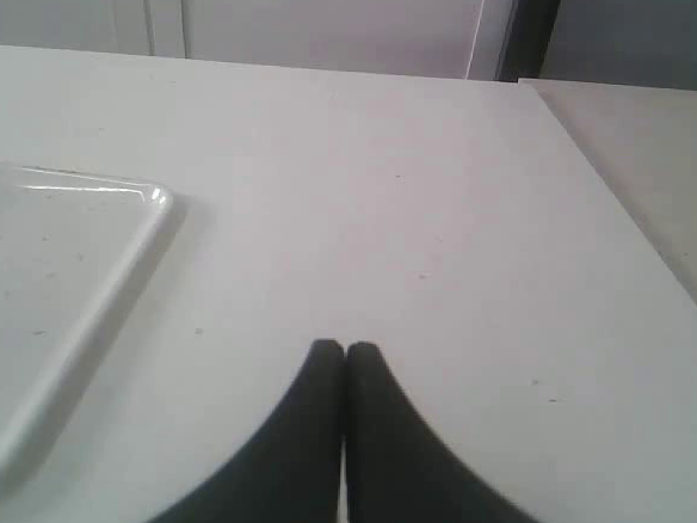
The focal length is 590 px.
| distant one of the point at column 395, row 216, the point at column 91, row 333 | The point at column 395, row 216 |
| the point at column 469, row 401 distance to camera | 321 mm |
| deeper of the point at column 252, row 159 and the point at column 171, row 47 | The point at column 171, row 47 |
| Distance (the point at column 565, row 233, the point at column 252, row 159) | 272 mm |
